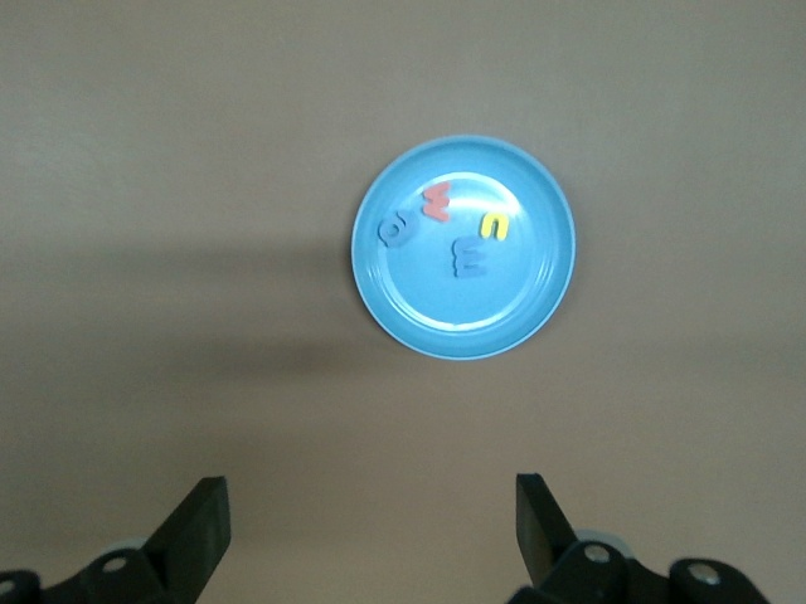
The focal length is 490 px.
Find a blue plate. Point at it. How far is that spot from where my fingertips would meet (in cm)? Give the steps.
Where the fingertips would meet: pixel (373, 481), depth ≈ 16.4 cm
Blue plate: pixel (466, 244), depth ≈ 44.2 cm
Ahead = object depth - fingertip depth = 44.2 - 16.4 = 27.8 cm
Right of the fingertips ≈ 6.6 cm
Down from the fingertips ≈ -11.3 cm
Straight-line distance = √(ahead² + right² + down²) = √(27.8² + 6.6² + (-11.3)²) = 30.7 cm
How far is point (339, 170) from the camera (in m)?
0.43
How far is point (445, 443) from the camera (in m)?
0.49
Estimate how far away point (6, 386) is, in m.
0.47
